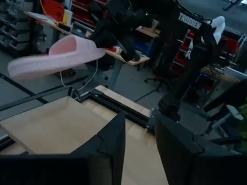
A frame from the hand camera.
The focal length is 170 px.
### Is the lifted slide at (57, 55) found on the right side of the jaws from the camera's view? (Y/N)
N

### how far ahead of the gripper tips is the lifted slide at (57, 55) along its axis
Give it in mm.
approx. 242 millimeters

